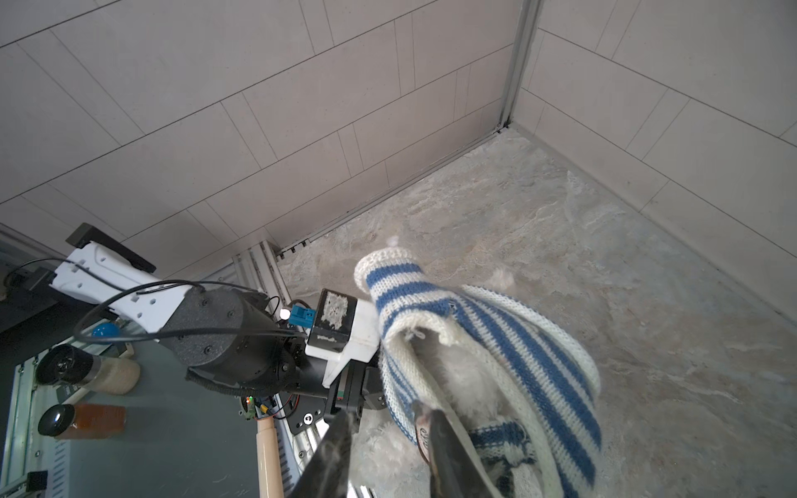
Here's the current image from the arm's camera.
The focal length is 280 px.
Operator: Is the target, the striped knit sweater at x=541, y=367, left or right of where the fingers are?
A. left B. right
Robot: B
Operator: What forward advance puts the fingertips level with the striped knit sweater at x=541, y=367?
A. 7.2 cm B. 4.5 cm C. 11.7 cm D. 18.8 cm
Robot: B
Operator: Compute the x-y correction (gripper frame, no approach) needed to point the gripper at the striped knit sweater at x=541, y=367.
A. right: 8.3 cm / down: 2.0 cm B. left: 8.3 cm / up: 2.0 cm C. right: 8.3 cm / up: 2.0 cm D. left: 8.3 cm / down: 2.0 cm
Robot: A
